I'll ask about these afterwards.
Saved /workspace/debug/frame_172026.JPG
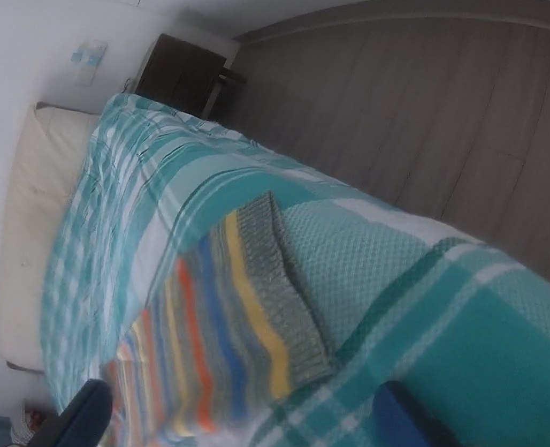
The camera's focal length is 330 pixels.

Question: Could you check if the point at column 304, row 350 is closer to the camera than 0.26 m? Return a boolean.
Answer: True

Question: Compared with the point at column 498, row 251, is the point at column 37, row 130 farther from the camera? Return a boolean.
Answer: True

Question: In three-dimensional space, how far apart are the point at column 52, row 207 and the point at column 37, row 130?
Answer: 0.402 m.

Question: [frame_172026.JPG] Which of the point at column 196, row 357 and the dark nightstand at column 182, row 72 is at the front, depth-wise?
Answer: The point at column 196, row 357.

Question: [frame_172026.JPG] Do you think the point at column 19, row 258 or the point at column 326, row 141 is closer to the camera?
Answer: The point at column 326, row 141.

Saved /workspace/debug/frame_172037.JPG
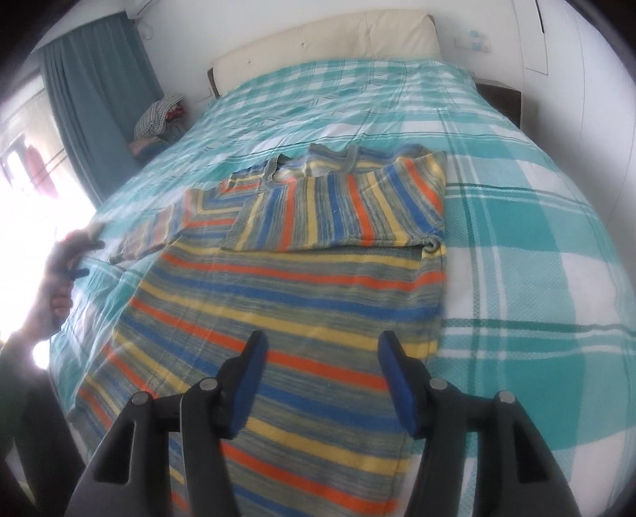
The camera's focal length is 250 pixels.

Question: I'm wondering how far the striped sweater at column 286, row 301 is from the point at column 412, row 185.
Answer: 0.185 m.

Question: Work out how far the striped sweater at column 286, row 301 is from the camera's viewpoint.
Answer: 0.201 m.

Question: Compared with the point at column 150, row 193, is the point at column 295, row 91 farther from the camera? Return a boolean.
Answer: True

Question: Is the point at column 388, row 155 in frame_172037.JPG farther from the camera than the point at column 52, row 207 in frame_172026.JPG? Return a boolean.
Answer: False

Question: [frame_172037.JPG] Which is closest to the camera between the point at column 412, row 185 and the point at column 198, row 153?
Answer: The point at column 412, row 185.

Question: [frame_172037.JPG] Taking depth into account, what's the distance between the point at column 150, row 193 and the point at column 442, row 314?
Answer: 0.818 m.

